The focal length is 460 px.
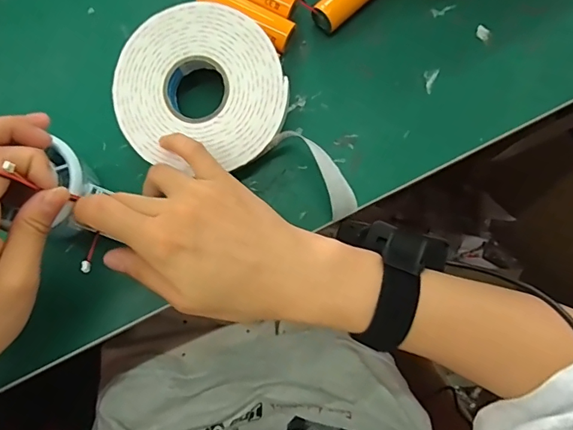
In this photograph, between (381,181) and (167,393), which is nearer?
(381,181)

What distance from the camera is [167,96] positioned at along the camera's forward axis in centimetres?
29.4

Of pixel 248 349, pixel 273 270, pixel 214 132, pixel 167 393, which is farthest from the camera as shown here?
pixel 248 349

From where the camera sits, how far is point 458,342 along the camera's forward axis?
11.47 inches

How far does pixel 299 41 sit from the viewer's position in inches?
12.98

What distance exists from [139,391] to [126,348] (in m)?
0.054

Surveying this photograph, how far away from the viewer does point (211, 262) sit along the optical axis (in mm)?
232

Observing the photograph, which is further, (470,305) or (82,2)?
(82,2)

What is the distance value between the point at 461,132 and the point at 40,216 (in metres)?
0.270

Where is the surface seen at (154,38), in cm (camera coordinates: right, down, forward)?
(-8.6, -11.4, 28.8)

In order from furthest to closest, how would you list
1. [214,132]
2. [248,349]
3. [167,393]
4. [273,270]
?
[248,349], [167,393], [214,132], [273,270]

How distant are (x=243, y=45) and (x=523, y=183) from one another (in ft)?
2.095

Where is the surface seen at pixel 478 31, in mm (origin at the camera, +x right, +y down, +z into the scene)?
(139, -133, 337)

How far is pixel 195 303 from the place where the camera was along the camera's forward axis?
236 millimetres

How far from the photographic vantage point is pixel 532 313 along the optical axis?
28.1 cm

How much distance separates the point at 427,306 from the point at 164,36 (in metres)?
0.241

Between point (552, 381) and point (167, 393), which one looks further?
point (167, 393)

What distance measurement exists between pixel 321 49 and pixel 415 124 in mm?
86

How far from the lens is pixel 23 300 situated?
0.734ft

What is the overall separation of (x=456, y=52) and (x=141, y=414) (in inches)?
15.50

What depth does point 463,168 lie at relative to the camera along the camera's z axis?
0.860 metres

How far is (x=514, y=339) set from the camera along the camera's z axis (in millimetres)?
280

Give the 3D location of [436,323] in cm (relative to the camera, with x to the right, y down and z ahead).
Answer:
(9.4, 6.8, 29.7)
